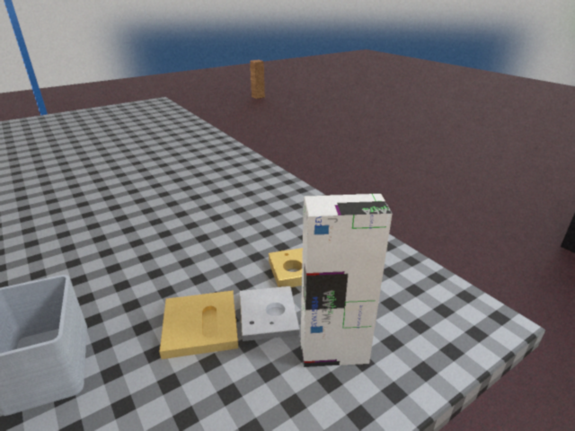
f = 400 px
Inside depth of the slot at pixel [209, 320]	0.6 centimeters
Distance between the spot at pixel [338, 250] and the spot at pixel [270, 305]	16.8 centimeters
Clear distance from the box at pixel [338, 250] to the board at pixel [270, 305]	1.0 centimeters
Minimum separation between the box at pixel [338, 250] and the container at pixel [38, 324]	20.9 centimeters
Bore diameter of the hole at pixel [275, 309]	2.2 centimeters
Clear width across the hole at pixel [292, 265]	2.6 centimeters
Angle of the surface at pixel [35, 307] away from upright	0 deg
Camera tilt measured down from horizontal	31 deg
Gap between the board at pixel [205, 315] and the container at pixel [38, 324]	7.2 centimeters
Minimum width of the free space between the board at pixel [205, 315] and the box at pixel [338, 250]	6.5 centimeters
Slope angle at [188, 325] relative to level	0 deg
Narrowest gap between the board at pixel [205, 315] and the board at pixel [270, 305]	0.5 centimeters
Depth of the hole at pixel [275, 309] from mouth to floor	0.7 centimeters
